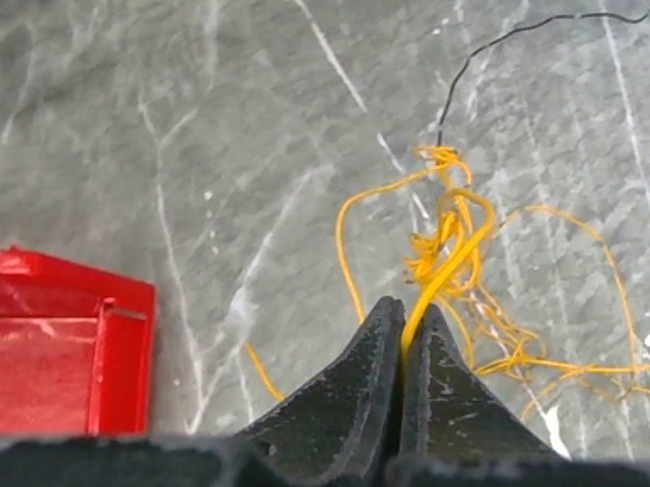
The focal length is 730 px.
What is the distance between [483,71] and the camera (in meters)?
0.44

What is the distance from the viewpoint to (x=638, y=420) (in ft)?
1.29

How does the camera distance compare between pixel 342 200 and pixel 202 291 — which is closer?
pixel 202 291

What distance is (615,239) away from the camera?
42.4 cm

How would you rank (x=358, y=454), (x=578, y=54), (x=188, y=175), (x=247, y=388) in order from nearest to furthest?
1. (x=358, y=454)
2. (x=247, y=388)
3. (x=188, y=175)
4. (x=578, y=54)

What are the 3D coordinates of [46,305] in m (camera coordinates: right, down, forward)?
(-0.115, 0.026, 0.331)

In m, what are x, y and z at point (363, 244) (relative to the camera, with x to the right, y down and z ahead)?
(0.022, 0.000, 0.398)

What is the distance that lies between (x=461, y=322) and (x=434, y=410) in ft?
1.02

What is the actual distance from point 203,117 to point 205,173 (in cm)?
3.2

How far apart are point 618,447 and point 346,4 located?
0.991 ft

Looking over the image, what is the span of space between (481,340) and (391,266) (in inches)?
2.51

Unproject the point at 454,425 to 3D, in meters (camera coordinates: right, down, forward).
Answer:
(0.015, 0.021, 0.084)

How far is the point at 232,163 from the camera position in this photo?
0.40 metres

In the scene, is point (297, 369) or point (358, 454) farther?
point (297, 369)

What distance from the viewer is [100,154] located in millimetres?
389

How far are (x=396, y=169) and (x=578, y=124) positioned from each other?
127 millimetres

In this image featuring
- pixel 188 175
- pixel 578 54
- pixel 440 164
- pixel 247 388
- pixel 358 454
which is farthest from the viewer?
pixel 578 54

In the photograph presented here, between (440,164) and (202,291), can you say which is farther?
(440,164)

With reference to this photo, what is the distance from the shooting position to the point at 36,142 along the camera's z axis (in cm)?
38.6

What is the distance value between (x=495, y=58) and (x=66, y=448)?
444mm

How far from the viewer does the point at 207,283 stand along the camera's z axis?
0.38 m

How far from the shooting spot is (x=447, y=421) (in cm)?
8.5

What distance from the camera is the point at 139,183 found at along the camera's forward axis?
388 millimetres
